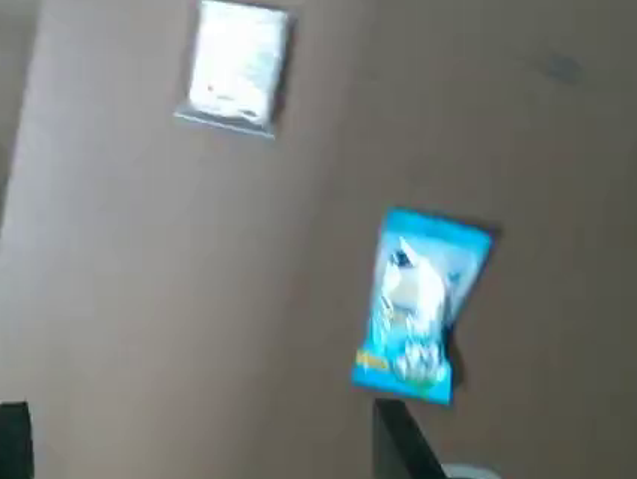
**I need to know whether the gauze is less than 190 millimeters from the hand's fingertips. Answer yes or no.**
No

